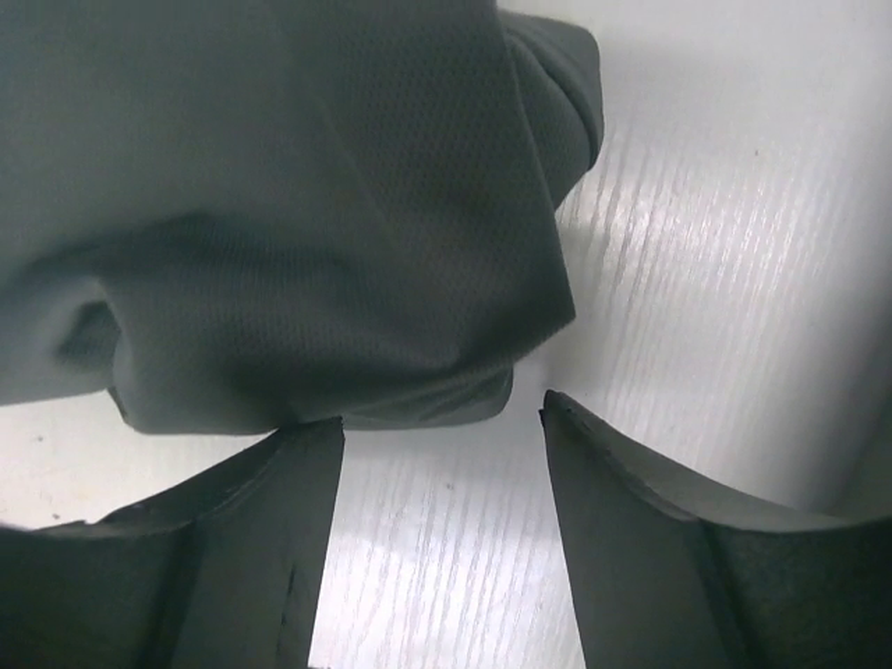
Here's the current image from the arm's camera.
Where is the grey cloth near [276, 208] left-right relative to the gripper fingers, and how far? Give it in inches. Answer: 1.3 in left
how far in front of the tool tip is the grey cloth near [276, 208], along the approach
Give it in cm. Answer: 1.3 cm
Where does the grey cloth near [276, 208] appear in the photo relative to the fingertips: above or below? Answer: above
